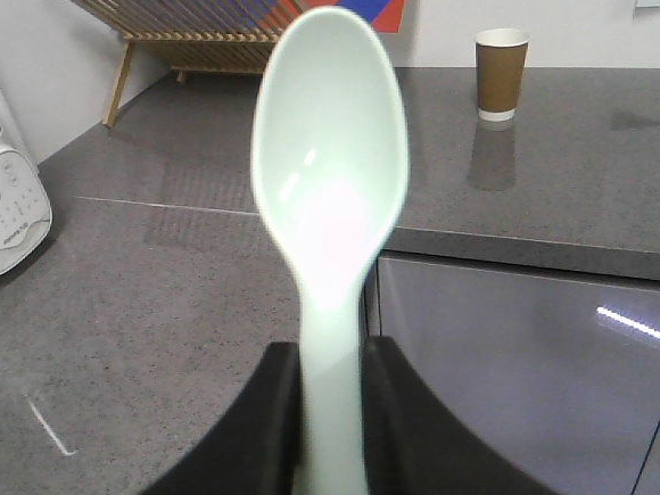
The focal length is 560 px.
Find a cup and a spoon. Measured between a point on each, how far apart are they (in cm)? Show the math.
Cup: pixel (501, 47), depth ≈ 86.5 cm
Spoon: pixel (329, 135), depth ≈ 17.7 cm
Difference in the image plane ≈ 37.2 cm
Depth difference = 86.5 - 17.7 = 68.8 cm
Distance = √(difference in the image plane² + depth difference²) = √(37.2² + 68.8²) = 78.2 cm
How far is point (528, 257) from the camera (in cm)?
69.5
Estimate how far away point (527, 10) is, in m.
1.08
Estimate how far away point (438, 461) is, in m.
0.07
